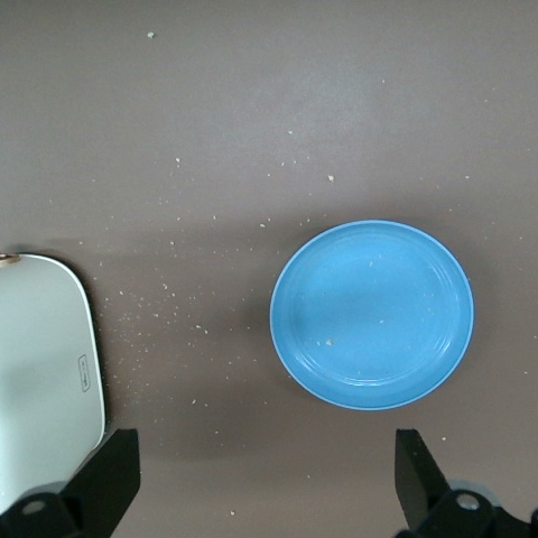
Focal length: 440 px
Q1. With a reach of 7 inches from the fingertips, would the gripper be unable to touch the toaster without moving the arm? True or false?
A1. true

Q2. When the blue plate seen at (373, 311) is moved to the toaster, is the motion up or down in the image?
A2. down

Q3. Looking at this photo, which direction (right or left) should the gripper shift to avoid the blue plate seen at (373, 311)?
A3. left

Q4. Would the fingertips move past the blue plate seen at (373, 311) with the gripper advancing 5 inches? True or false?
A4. false

